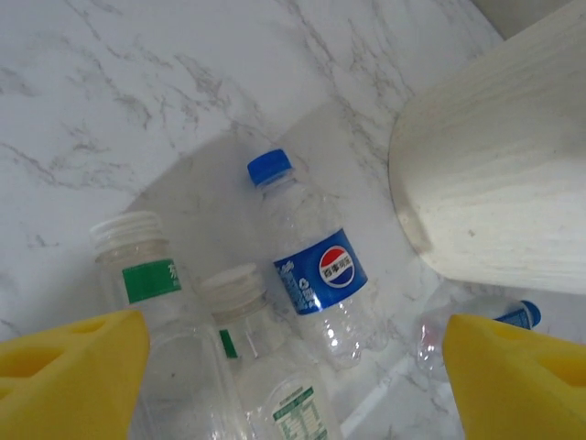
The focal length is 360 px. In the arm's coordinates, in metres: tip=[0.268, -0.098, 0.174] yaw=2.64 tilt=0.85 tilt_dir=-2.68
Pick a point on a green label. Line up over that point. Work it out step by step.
Green label: pixel (149, 280)
Going straight down, the gripper lands at: (177, 300)
Error right in the image ≈ -0.015 m
Error up in the image ≈ 0.011 m
Image right, in the arm's axes = (cos(yaw), sin(yaw)) = (cos(2.64), sin(2.64)) = (-0.877, 0.481)
Image up, in the arm's axes = (-sin(yaw), cos(yaw)) = (-0.481, -0.877)
Move = error right × image right + error up × image up = -0.015 × (-0.877, 0.481) + 0.011 × (-0.481, -0.877) = (0.008, -0.017) m
Goal = tip + move = (0.268, -0.098) + (0.008, -0.017) = (0.276, -0.115) m
Distance to move = √(0.008² + (-0.017)²) = 0.019 m
Lined up before the move (within 0.02 m)? 0.019 < 0.02, so yes
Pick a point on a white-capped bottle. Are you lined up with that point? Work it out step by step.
White-capped bottle: pixel (188, 401)
Going straight down, the gripper lands at: (177, 300)
Error right in the image ≈ 0.005 m
Error up in the image ≈ -0.050 m
Image right, in the arm's axes = (cos(yaw), sin(yaw)) = (cos(2.64), sin(2.64)) = (-0.877, 0.481)
Image up, in the arm's axes = (-sin(yaw), cos(yaw)) = (-0.481, -0.877)
Move = error right × image right + error up × image up = 0.005 × (-0.877, 0.481) + (-0.050) × (-0.481, -0.877) = (0.020, 0.046) m
Goal = tip + move = (0.268, -0.098) + (0.020, 0.046) = (0.288, -0.052) m
Distance to move = √(0.020² + 0.046²) = 0.050 m
Lined up (within 0.02 m)? 0.050 ≥ 0.02, so no
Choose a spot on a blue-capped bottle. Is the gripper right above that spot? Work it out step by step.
Blue-capped bottle: pixel (316, 261)
Going straight down, the gripper lands at: (177, 300)
Error right in the image ≈ 0.086 m
Error up in the image ≈ 0.023 m
Image right, in the arm's axes = (cos(yaw), sin(yaw)) = (cos(2.64), sin(2.64)) = (-0.877, 0.481)
Image up, in the arm's axes = (-sin(yaw), cos(yaw)) = (-0.481, -0.877)
Move = error right × image right + error up × image up = 0.086 × (-0.877, 0.481) + 0.023 × (-0.481, -0.877) = (-0.086, 0.021) m
Goal = tip + move = (0.268, -0.098) + (-0.086, 0.021) = (0.182, -0.077) m
Distance to move = √((-0.086)² + 0.021²) = 0.089 m
Lined up (within 0.02 m)? 0.089 ≥ 0.02, so no
